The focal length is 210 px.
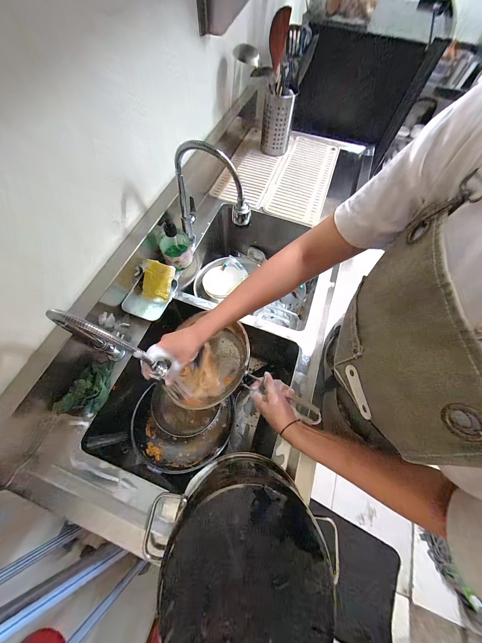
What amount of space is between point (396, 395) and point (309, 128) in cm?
110.6

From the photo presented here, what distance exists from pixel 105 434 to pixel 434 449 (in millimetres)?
676

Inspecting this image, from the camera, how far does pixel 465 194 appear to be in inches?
7.06

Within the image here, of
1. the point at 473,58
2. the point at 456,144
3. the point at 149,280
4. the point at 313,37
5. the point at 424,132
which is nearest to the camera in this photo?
the point at 456,144

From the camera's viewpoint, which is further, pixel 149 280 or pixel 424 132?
pixel 149 280

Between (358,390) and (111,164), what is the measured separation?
1494 mm

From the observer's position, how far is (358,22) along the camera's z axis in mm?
680

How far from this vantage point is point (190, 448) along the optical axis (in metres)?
0.59

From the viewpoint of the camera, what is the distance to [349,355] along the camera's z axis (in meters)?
0.27

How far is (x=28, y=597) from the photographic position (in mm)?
382

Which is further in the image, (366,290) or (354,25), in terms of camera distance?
(354,25)

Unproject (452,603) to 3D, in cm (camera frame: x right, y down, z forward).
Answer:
(93.8, 125.1, 91.1)

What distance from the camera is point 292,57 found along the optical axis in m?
0.69

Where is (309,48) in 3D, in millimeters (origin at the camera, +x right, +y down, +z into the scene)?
(213, -848, 639)

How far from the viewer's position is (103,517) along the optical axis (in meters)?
0.38

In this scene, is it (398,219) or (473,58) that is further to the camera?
(473,58)

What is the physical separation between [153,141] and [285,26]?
2.185 feet

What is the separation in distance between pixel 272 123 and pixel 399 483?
3.536 feet

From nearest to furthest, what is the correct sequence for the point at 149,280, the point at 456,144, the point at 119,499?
the point at 456,144
the point at 119,499
the point at 149,280

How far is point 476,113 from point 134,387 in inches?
31.72

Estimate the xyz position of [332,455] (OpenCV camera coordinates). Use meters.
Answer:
(0.141, 0.206, 0.316)

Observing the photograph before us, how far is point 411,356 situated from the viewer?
0.20m

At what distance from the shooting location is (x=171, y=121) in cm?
89.0
